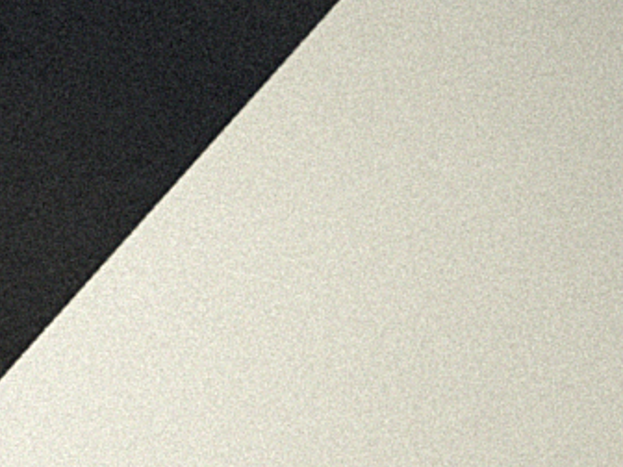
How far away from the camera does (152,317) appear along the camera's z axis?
321 mm

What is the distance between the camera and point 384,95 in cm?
35.5

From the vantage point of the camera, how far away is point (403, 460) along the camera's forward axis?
27.8 cm

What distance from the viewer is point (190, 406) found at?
0.985ft

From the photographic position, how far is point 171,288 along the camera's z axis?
32.6 cm

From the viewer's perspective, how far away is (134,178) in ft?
7.207

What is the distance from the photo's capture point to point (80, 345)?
0.320m

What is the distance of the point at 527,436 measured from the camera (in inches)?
10.83
